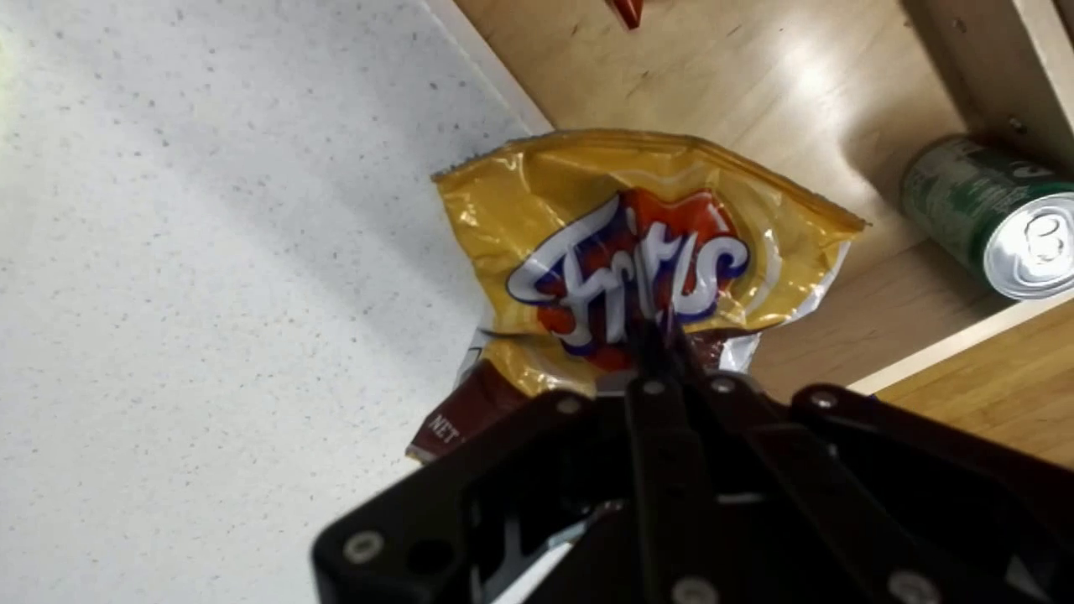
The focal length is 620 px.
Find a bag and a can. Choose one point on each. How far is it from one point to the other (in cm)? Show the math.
Bag: at (570, 268), depth: about 16.7 cm
Can: at (990, 210), depth: about 30.4 cm
Difference in the image plane: about 21.7 cm
Depth difference = 30.4 - 16.7 = 13.7 cm
Distance = sqrt(difference in the image plane^2 + depth difference^2) = sqrt(21.7^2 + 13.7^2) = 25.7 cm
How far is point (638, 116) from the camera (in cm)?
37.7
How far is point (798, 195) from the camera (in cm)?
16.3
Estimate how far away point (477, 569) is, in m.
0.09
